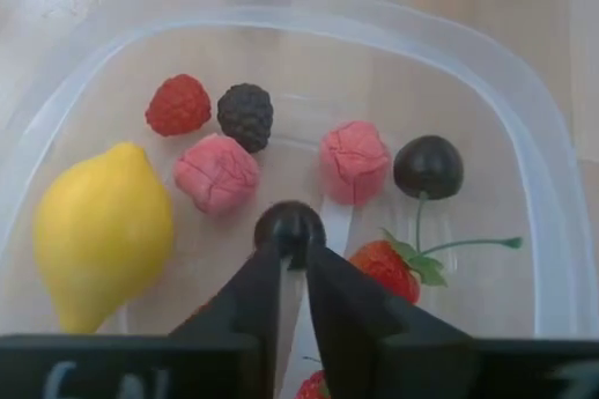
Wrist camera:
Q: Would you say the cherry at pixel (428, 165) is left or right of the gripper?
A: Easy: right.
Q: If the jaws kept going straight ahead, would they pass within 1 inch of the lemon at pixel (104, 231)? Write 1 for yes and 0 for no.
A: 0
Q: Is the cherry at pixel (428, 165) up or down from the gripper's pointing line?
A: In the tool frame, the vertical direction toward the cherry at pixel (428, 165) is up.
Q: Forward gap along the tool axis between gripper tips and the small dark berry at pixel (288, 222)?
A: About 2.3 centimetres, forward only.
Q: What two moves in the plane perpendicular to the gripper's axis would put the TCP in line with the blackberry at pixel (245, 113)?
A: In the gripper's frame, pointing the fingers straight at the blackberry at pixel (245, 113) calls for a shift of 1.4 centimetres to the left and 3.9 centimetres up.
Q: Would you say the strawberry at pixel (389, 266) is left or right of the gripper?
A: My answer: right.
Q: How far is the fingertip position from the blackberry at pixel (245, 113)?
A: Close to 6.9 centimetres.
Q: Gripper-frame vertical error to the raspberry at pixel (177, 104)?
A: The gripper's vertical error to the raspberry at pixel (177, 104), expressed in its own frame, is 4.2 centimetres up.
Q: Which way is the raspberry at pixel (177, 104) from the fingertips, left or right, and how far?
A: 4.1 centimetres to the left to line up with the raspberry at pixel (177, 104).
